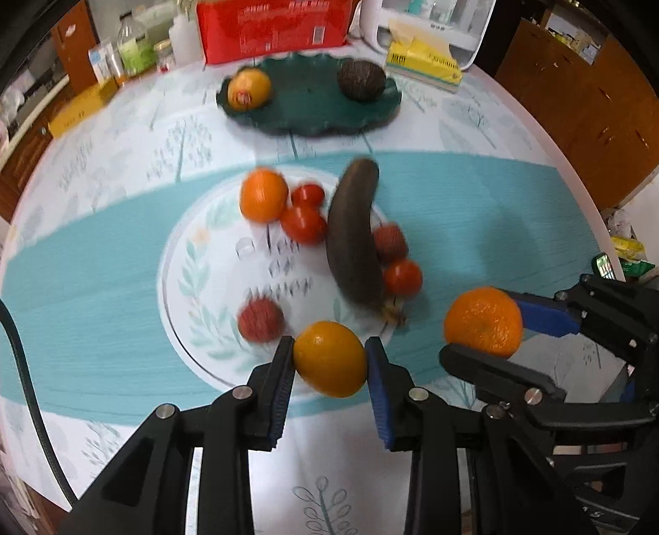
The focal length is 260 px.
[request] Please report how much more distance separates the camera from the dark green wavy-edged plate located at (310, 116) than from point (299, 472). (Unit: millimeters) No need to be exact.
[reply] 132
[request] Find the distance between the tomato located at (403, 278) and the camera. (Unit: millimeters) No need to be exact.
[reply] 177
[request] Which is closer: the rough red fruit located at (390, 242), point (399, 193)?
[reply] rough red fruit located at (390, 242)
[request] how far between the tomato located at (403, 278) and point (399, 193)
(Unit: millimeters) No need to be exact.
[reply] 100
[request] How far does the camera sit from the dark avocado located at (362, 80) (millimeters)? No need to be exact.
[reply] 253
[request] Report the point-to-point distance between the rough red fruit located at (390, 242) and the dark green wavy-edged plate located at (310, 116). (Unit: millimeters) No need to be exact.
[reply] 194
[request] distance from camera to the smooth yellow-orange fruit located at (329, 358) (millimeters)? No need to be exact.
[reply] 102
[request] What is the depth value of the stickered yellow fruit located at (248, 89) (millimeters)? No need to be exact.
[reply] 239
